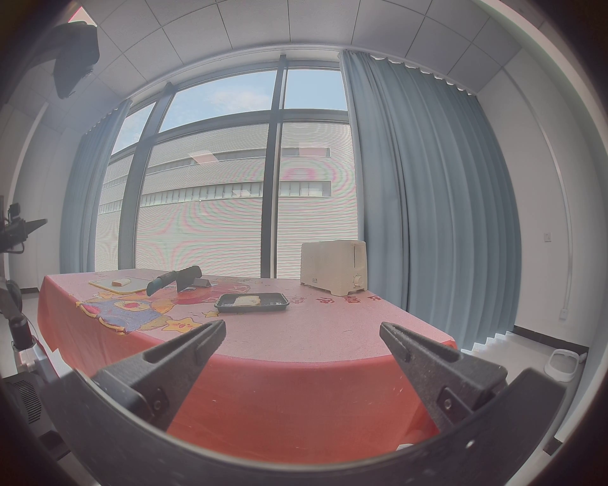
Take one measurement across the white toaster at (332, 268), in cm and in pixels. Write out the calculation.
Real size ≈ 23.7 cm
Edge pixels: (300, 268), (367, 268)
Apparent size = 367 − 300 = 67 px
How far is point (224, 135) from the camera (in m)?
1.179
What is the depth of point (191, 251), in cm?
114.4
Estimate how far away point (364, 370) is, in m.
0.151
